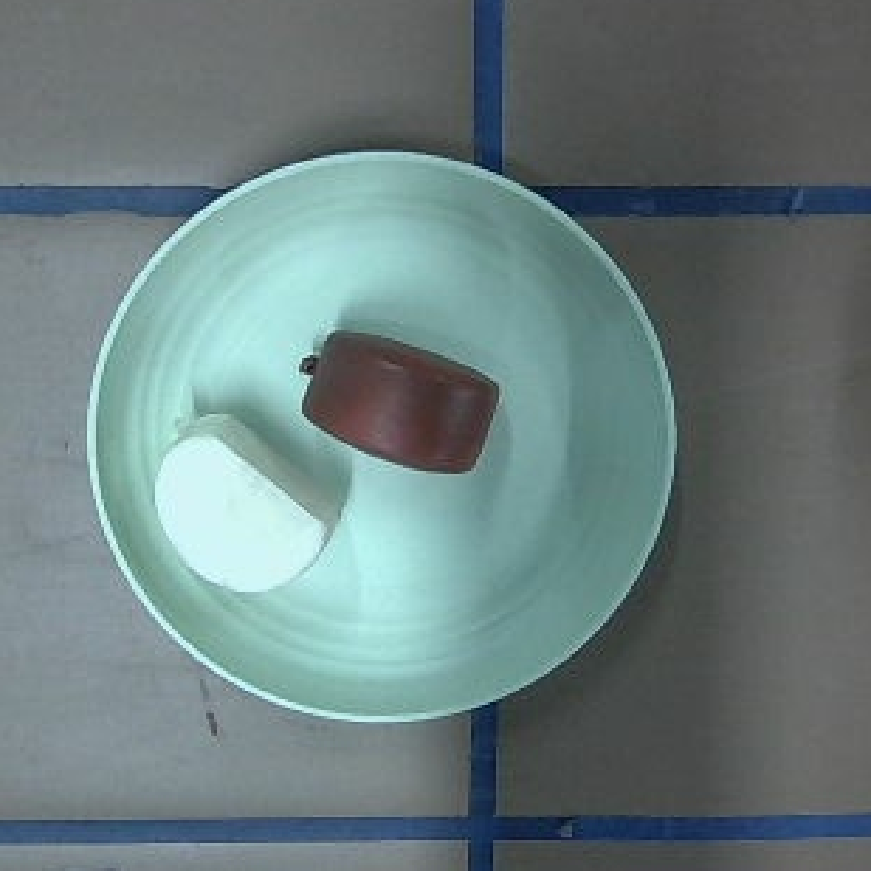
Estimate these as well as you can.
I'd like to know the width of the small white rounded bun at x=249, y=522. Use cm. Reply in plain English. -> The small white rounded bun at x=249, y=522: about 6.0cm.
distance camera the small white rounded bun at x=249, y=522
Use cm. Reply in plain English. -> Depth: 43.6cm.
